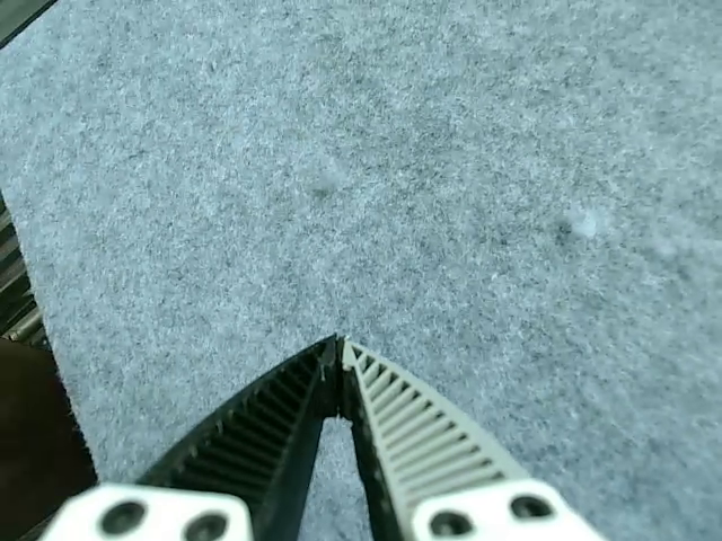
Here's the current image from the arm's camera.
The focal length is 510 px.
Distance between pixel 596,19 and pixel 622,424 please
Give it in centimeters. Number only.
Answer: 12.8
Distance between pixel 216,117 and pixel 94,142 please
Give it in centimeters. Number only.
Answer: 6.0
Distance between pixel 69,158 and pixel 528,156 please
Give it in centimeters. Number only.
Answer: 19.0
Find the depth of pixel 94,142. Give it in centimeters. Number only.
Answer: 22.1
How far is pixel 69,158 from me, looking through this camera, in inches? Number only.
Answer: 8.7
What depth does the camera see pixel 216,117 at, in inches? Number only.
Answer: 8.1
